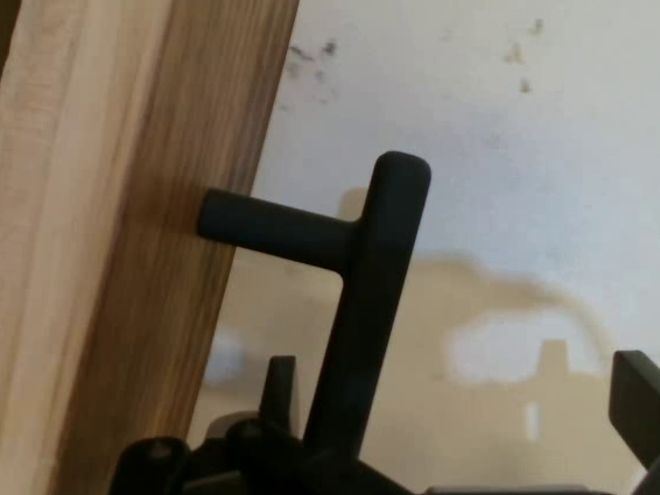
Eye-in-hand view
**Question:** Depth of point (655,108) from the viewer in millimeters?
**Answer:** 238

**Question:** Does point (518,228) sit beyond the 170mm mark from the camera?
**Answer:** yep

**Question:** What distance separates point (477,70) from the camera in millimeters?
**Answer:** 245

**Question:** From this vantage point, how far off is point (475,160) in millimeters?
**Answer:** 244

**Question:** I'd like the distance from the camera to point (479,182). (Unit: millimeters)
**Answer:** 244

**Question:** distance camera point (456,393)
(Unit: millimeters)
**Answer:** 244

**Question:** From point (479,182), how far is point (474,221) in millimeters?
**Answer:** 14

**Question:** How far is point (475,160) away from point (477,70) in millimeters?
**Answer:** 31

